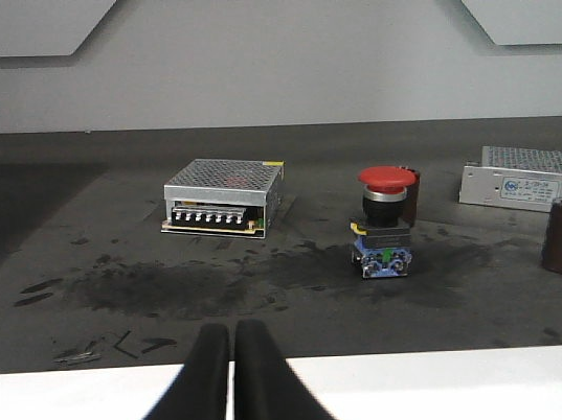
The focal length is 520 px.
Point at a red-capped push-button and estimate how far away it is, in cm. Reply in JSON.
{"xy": [382, 178], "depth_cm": 36.1}
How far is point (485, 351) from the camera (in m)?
0.26
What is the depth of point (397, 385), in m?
0.23
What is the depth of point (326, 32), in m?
0.91
